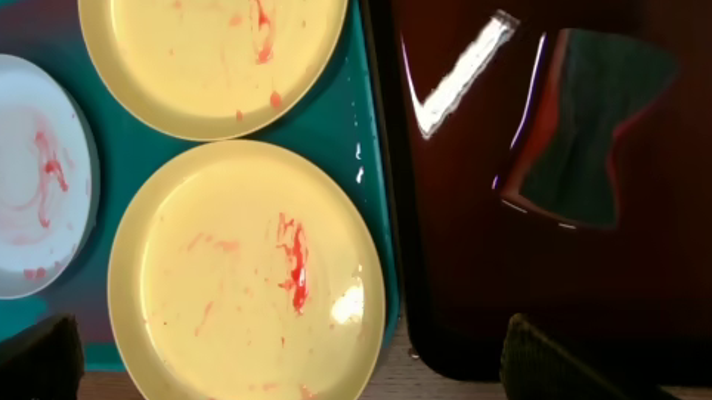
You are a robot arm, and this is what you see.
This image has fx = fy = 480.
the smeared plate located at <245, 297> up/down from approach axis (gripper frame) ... down: 5.2 inches
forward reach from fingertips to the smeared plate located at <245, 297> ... 6.6 inches
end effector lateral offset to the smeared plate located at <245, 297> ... left: 1.1 inches
